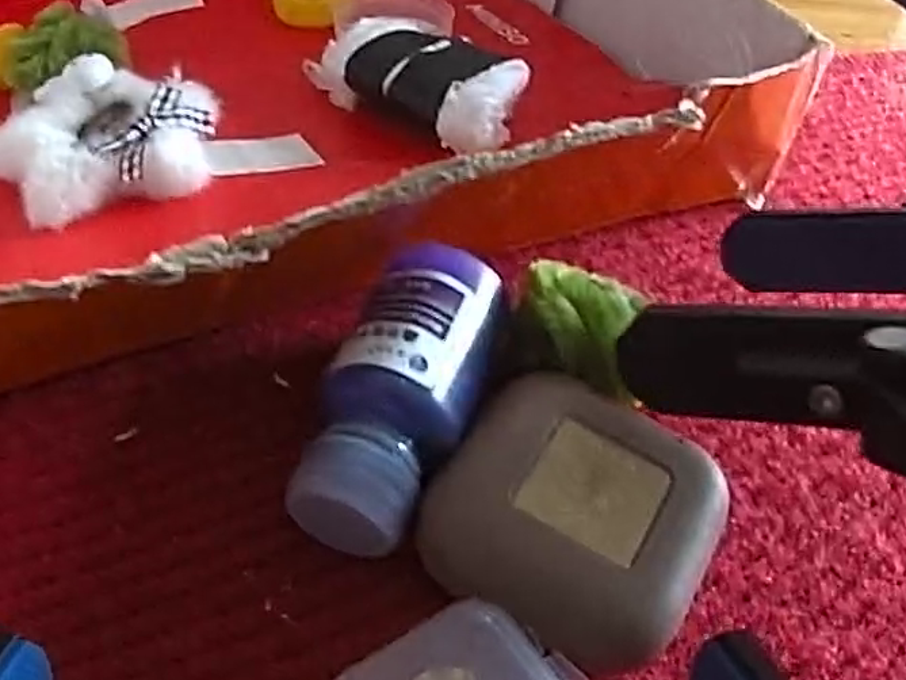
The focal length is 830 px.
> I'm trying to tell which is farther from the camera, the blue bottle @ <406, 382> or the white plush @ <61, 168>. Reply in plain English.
Of the blue bottle @ <406, 382> and the white plush @ <61, 168>, the more distant from the viewpoint is the white plush.
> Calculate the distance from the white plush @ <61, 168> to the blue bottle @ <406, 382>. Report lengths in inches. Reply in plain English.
Straight-line distance, the white plush @ <61, 168> to the blue bottle @ <406, 382>: 4 inches.
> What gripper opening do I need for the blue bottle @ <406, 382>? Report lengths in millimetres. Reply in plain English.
In reality, the blue bottle @ <406, 382> is 26 millimetres wide.
